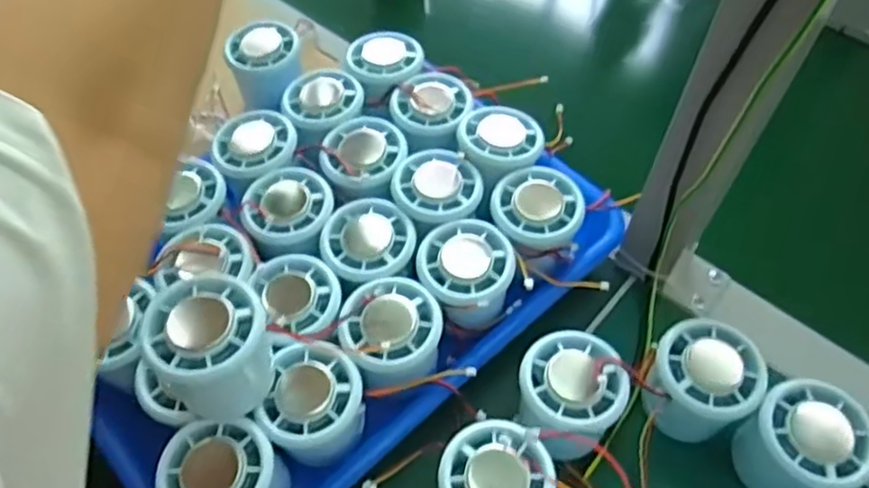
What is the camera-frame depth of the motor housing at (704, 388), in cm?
38.6
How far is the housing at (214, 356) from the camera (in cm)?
33.4
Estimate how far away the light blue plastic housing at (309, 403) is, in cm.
36.7
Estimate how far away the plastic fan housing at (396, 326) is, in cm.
38.9
